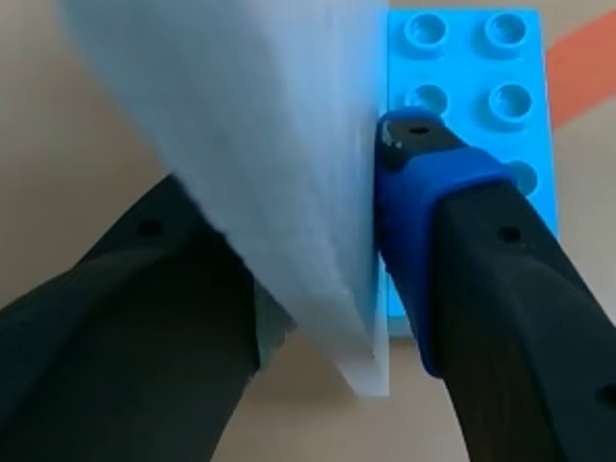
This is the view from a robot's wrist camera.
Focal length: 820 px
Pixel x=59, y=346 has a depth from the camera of 7.5 cm.
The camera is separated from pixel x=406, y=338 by 18.1 cm.
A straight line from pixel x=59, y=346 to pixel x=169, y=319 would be 2.0 cm long.
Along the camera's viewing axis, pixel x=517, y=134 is 15.3 cm out.
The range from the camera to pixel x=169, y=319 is 9.3 cm.
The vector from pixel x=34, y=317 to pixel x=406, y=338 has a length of 11.3 cm.
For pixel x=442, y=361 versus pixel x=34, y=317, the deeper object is pixel x=442, y=361.
